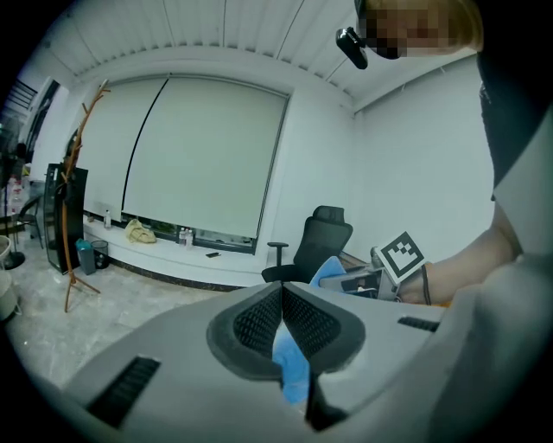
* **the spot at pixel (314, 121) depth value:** 1.3 metres
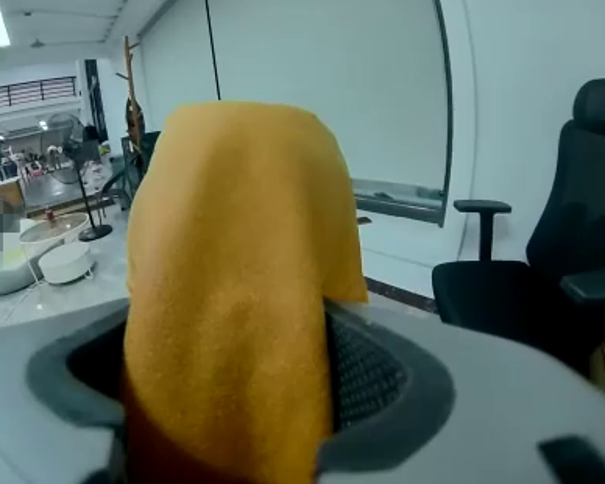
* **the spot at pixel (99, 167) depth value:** 2.6 metres
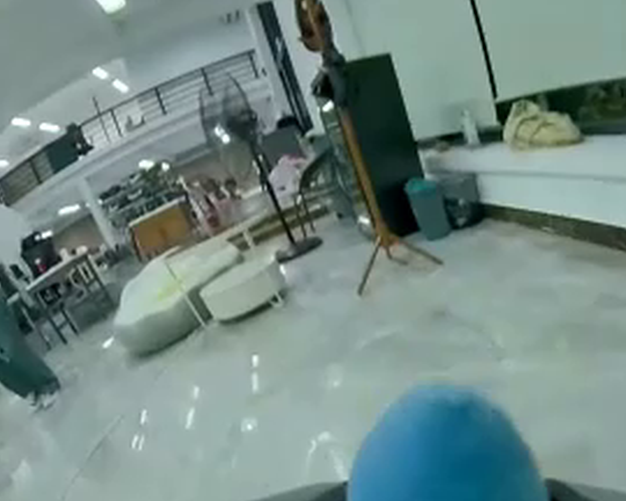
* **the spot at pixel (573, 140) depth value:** 1.1 metres
